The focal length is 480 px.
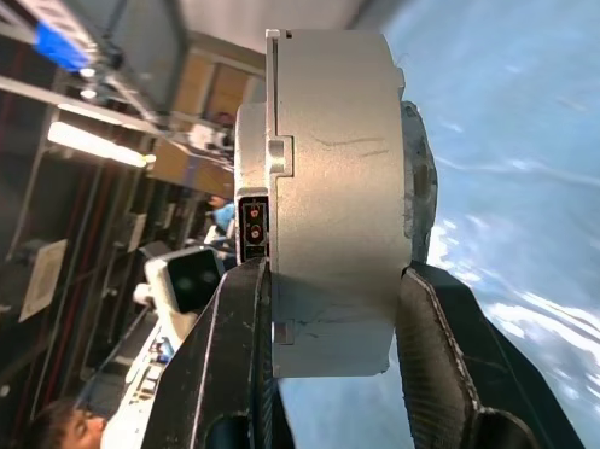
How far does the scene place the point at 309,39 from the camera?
0.356 ft

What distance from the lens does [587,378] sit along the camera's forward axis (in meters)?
0.179

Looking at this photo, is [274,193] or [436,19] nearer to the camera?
[274,193]

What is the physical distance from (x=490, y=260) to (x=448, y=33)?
0.834 feet

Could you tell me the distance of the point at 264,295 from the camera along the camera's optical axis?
85 millimetres

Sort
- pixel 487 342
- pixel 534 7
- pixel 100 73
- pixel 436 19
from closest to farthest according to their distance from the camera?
pixel 487 342 → pixel 534 7 → pixel 436 19 → pixel 100 73

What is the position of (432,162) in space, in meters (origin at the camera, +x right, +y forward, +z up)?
(0.029, 0.105, 0.013)

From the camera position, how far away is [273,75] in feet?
0.336

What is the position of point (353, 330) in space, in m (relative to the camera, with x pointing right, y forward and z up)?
(0.011, 0.101, -0.022)

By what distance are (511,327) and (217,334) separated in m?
0.196

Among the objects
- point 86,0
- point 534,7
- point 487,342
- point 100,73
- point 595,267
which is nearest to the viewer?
point 487,342

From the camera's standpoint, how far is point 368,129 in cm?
9.6

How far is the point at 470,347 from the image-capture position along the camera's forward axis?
69 mm

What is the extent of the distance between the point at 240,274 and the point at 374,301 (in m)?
0.028

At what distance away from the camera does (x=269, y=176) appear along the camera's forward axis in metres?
0.094

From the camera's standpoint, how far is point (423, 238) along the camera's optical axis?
4.03 inches

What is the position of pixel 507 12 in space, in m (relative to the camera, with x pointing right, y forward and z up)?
(0.142, 0.332, 0.145)

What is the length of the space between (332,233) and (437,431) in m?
0.039

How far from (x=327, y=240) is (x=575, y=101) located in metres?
0.201

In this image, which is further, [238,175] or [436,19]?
[436,19]

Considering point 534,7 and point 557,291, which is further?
point 534,7

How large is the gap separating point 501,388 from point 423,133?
5.7 centimetres

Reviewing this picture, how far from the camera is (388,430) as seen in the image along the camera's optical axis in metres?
0.312
